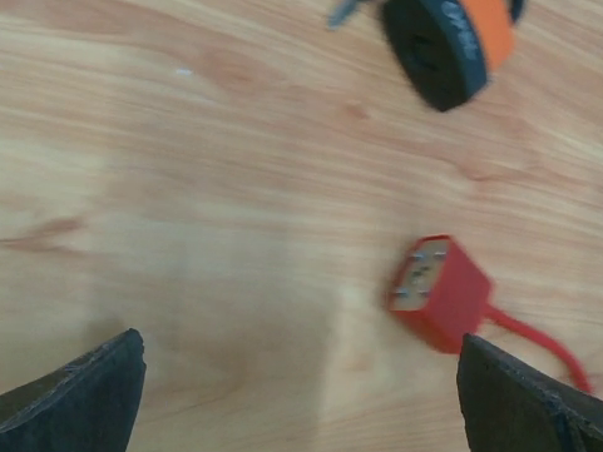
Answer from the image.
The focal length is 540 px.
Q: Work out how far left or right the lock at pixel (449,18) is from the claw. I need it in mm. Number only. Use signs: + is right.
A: 50
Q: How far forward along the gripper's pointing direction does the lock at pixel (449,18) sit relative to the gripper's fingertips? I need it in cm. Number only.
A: 10.5
